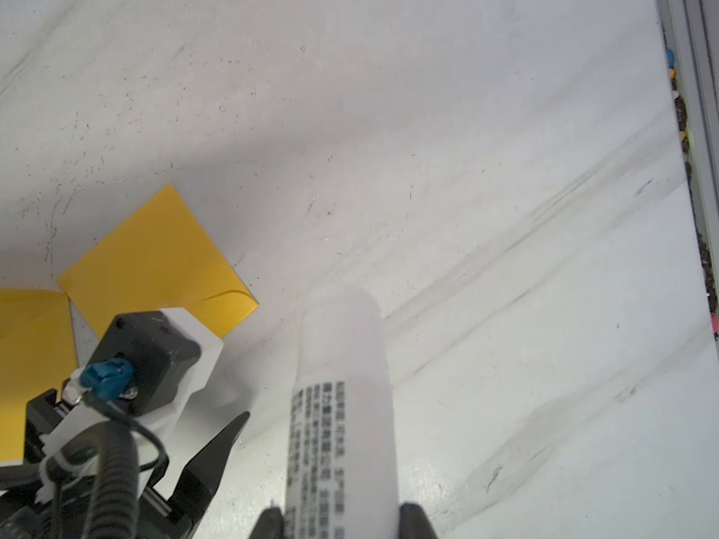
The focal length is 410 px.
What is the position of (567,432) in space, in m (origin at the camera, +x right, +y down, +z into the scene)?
(0.154, 0.114, 0.309)

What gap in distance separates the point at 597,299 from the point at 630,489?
0.134 metres

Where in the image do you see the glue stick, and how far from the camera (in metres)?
(339, 420), 0.087 metres

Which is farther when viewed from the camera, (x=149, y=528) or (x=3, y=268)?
(x=3, y=268)

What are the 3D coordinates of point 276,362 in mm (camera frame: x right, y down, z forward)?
(-63, 66, 304)

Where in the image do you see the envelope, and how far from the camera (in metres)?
(159,261), 0.304 metres

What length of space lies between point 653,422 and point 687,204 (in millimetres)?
152

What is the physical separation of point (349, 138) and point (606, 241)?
203 mm

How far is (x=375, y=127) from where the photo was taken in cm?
31.5

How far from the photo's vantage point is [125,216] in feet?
0.999

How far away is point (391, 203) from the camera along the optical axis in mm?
312

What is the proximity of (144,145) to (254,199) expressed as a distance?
0.091 metres

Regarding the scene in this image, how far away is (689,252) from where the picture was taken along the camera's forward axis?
31.8cm

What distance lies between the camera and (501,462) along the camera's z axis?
0.307 meters

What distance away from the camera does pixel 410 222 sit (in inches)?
12.29

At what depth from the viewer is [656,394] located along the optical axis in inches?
12.31

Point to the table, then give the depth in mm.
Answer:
(519,255), 314 mm

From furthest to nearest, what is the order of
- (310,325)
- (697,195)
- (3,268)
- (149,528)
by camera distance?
1. (697,195)
2. (3,268)
3. (149,528)
4. (310,325)

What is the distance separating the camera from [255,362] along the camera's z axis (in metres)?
0.303

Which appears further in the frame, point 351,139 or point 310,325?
point 351,139
